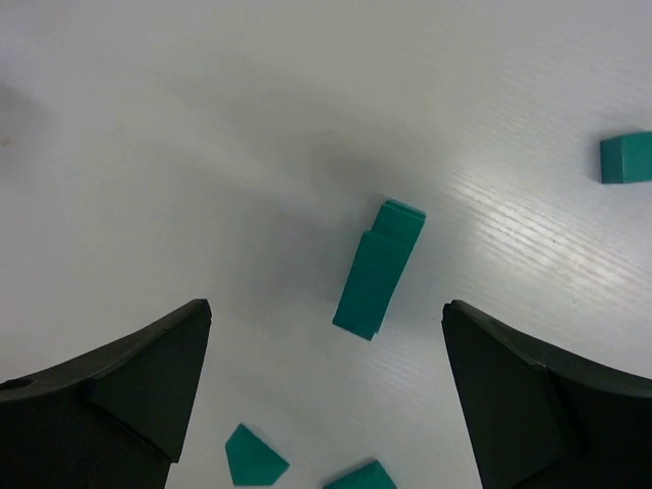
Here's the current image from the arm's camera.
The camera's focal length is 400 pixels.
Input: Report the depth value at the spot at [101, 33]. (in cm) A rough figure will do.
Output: Roughly 28cm from the viewpoint.
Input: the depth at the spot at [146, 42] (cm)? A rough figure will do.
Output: About 27cm.
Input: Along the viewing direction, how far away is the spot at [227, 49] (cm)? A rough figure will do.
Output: Somewhere near 26cm.
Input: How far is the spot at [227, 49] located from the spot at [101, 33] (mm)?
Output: Roughly 98mm.
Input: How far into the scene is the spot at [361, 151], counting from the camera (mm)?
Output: Around 252mm.
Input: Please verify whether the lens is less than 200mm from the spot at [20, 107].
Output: no
